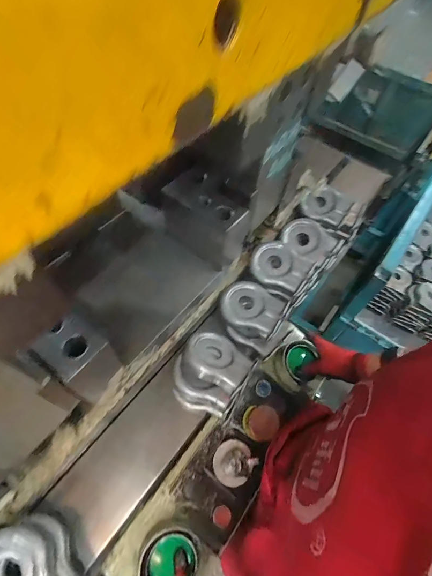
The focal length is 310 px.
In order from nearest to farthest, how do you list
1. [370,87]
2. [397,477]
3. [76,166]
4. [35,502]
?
[76,166] < [397,477] < [35,502] < [370,87]

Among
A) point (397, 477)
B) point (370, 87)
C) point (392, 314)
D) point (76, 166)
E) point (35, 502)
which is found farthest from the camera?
point (370, 87)

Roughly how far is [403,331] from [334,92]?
1084 millimetres

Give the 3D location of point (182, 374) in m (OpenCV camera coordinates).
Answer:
(-0.056, 0.146, 0.525)

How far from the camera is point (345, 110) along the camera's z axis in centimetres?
143.0

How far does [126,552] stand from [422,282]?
1.064m

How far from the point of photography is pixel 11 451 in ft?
1.416

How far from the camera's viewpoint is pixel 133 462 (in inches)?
19.29

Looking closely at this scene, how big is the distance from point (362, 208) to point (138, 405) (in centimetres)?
63.6

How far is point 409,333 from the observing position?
103.2 cm

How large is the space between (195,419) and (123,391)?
13.1 centimetres

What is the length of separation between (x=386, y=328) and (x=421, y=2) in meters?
0.954

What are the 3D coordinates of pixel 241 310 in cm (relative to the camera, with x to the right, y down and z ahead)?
(4.9, 4.3, 59.4)

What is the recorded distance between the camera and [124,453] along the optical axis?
491 millimetres

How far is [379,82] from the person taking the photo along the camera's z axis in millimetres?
1203

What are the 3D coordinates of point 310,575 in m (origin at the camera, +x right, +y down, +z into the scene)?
(0.061, 0.184, 0.197)

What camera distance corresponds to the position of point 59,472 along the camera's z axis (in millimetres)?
453

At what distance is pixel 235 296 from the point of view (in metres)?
0.607

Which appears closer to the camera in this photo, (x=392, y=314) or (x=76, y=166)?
(x=76, y=166)

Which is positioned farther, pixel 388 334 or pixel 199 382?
pixel 388 334

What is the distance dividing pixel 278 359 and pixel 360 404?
33.2 cm

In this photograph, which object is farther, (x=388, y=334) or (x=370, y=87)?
(x=370, y=87)

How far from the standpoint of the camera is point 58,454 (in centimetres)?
45.8
